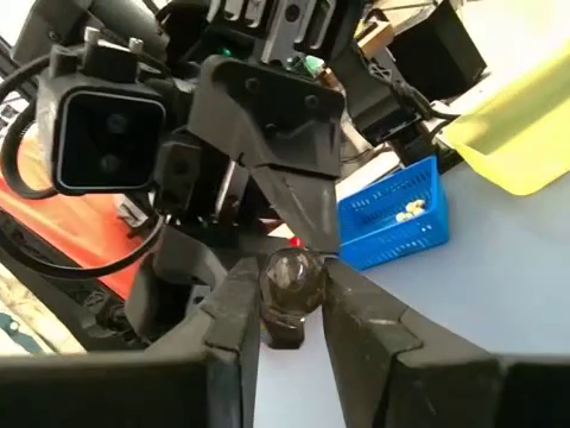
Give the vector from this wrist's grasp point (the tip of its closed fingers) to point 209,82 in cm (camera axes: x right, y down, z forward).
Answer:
(-2.9, -6.5, 2.7)

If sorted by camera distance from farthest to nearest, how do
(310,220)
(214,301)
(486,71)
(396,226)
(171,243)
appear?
(486,71) > (396,226) > (171,243) > (310,220) > (214,301)

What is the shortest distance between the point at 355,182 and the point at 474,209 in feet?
0.889

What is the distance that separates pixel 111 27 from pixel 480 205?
0.428 meters

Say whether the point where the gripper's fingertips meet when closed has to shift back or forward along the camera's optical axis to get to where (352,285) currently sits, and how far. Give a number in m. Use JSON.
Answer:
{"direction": "back", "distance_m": 0.024}

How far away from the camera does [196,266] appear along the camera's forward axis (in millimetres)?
166

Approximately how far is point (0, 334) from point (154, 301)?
1838 millimetres

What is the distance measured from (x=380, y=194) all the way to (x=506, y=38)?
2.904 m

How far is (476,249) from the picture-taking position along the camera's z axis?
16.61 inches

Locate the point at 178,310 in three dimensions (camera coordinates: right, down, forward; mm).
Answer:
(-54, 49, 193)

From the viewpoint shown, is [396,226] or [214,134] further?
[396,226]

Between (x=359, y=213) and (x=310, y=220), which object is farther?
(x=359, y=213)

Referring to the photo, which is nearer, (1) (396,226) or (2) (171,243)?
(2) (171,243)

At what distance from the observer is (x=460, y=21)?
8.233 feet

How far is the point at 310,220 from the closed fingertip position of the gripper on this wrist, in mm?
19

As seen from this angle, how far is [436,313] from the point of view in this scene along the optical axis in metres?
0.396

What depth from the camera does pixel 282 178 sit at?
128 mm

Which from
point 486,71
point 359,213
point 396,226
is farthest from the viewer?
point 486,71

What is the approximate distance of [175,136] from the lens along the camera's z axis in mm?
169

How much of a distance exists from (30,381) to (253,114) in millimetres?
124

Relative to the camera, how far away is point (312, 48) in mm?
169

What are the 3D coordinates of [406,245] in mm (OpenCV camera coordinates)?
(144, 38, 475)

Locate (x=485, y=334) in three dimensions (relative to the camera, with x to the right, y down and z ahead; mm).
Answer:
(171, 103, 345)

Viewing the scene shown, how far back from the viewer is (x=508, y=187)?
0.434 meters

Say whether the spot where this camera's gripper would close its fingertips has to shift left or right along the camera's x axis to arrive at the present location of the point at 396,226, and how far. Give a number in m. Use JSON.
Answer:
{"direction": "right", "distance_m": 0.125}

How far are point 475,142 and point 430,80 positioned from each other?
241.5 centimetres

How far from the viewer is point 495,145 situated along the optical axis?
523 mm
